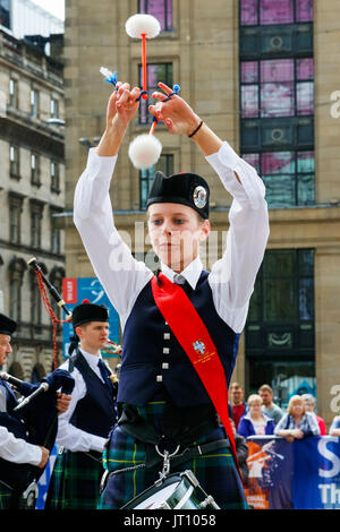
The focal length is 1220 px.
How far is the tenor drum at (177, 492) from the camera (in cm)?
383.2
